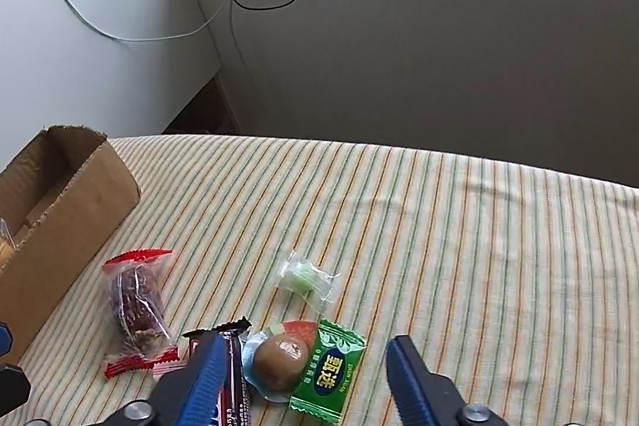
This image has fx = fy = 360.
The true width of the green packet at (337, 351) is 0.9 inches.
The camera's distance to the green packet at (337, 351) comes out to 6.5 inches.
